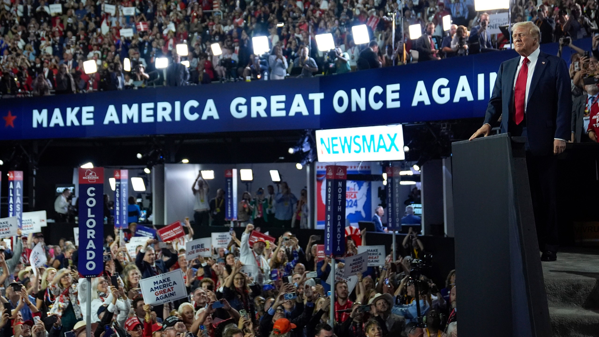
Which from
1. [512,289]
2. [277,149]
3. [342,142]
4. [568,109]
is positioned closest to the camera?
[512,289]

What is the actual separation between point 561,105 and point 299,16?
12.4m

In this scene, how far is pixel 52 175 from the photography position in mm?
20969

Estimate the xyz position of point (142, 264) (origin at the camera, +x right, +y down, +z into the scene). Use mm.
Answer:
(-2625, 1605, 10445)

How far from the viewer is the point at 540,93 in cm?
360

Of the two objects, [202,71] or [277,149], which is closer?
[202,71]

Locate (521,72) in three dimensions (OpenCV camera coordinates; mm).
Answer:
(1308, -564, 3688)

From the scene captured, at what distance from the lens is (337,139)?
13.2 metres

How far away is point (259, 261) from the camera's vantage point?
11609 millimetres

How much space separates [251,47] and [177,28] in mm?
3478

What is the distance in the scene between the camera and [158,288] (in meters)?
8.11

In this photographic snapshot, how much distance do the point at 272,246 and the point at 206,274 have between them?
2314 millimetres

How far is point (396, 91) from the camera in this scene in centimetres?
1164

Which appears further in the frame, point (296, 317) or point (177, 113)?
point (177, 113)

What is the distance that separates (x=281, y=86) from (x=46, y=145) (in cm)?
788

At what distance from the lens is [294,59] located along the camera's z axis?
13.6 meters

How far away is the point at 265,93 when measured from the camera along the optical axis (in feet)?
45.5

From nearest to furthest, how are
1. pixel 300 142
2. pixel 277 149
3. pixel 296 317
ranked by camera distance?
pixel 296 317
pixel 300 142
pixel 277 149

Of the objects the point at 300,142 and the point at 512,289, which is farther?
the point at 300,142

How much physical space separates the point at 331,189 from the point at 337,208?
278mm

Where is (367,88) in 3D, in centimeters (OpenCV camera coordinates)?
(131, -156, 1217)

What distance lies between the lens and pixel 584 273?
13.3ft

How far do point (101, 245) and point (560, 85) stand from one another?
5.43 m
